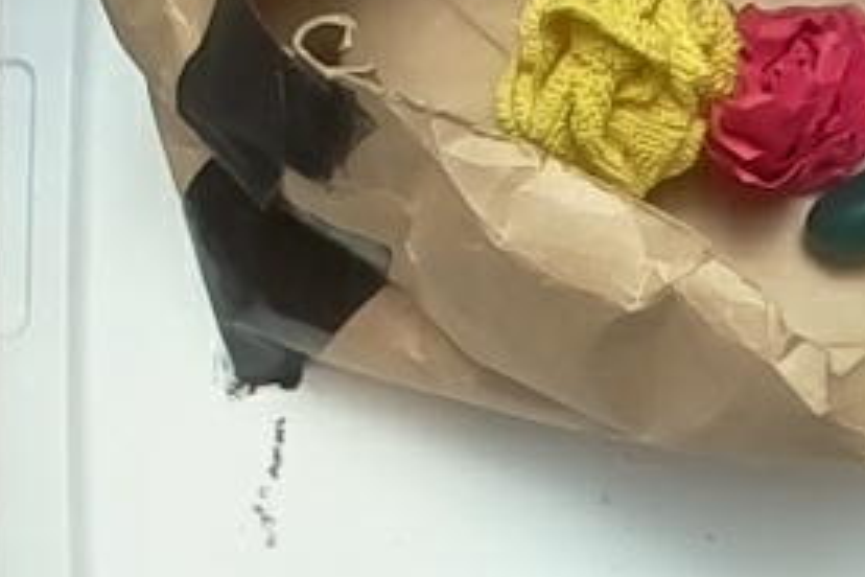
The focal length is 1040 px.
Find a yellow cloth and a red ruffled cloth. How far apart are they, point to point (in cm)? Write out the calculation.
Yellow cloth: pixel (612, 67), depth ≈ 24.5 cm
Red ruffled cloth: pixel (800, 95), depth ≈ 25.3 cm
Difference across the image ≈ 4.7 cm
Depth difference = 25.3 - 24.5 = 0.8 cm
Straight-line distance = √(difference across the image² + depth difference²) = √(4.7² + 0.8²) = 4.8 cm
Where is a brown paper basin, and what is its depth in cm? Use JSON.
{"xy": [575, 315], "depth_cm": 18.6}
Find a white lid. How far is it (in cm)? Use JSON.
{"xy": [731, 550], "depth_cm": 28.5}
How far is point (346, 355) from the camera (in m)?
0.254
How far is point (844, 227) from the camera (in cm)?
27.4
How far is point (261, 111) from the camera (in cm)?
17.9
